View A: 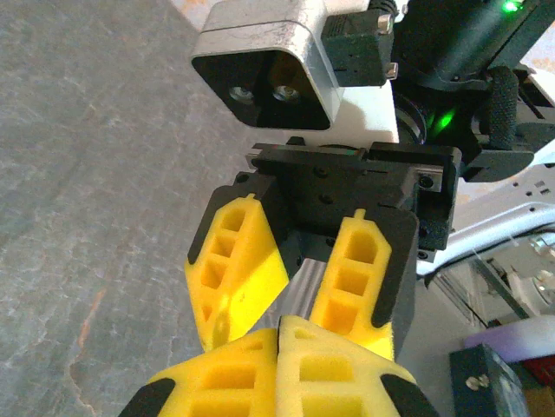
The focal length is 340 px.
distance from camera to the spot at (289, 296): 491 millimetres
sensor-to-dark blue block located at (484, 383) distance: 593 millimetres
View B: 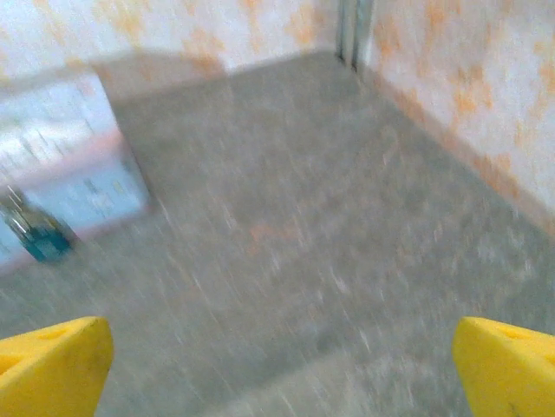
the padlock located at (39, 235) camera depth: 256 millimetres
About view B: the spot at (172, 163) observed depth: 341 millimetres
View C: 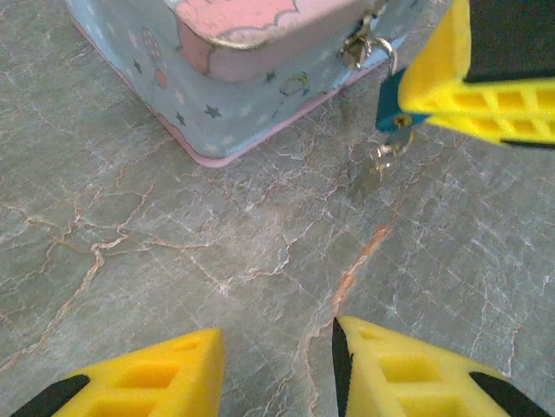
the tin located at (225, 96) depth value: 119 millimetres
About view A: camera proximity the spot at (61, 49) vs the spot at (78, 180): the spot at (78, 180)
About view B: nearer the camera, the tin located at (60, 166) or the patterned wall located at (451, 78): the tin
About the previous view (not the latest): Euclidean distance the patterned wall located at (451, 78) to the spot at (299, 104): 165 millimetres
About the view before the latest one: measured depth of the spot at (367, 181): 312 millimetres
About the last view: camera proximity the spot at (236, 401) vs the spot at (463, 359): the spot at (463, 359)
